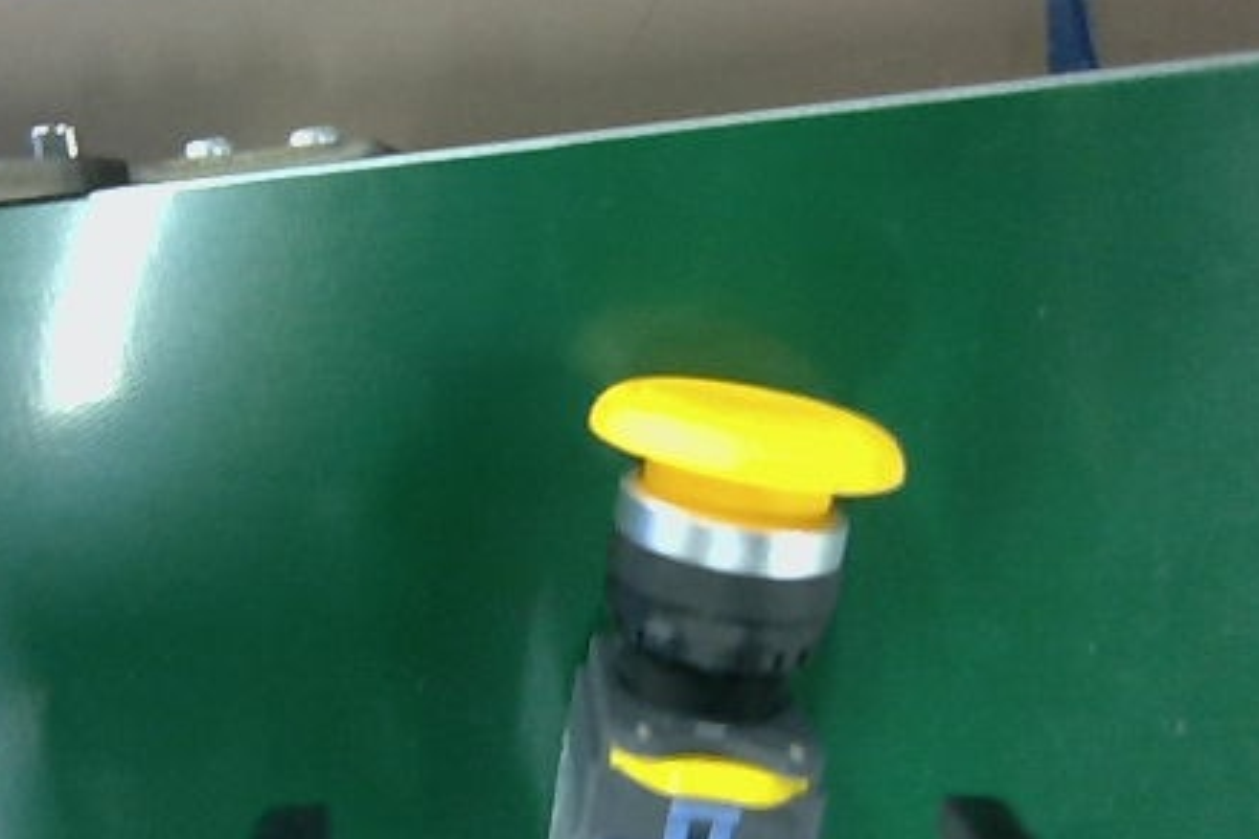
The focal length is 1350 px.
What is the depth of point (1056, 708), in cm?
20.6
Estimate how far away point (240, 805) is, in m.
0.208
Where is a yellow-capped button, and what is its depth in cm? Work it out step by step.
Location: (740, 452)
Edges: (594, 429), (900, 480)
Apparent size = √((900 − 594)² + (480 − 429)²) = 310 px
Actual size ≈ 4.2 cm
Depth = focal length × actual size ÷ apparent size = 1350 × 4.2 ÷ 310 = 18.3 cm
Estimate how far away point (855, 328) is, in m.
0.196
